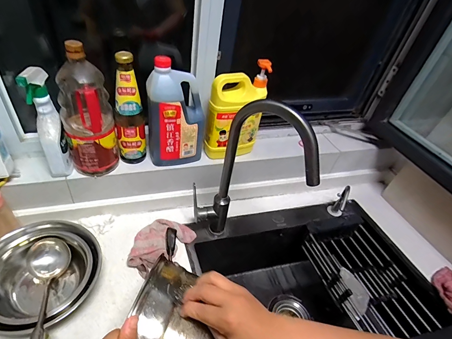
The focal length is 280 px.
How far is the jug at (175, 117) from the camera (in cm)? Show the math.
Endpoints: (167, 56), (171, 165)
Actual size ≈ 27.3 cm
Apparent size = √((171 - 167)² + (165 - 56)²) = 109 px
Depth = focal length × actual size / apparent size = 280 × 27.3 / 109 = 70.1 cm
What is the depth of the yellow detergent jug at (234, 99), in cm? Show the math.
Endpoints: (259, 58), (240, 155)
Actual size ≈ 25.4 cm
Apparent size = √((259 - 240)² + (155 - 58)²) = 99 px
Depth = focal length × actual size / apparent size = 280 × 25.4 / 99 = 71.8 cm
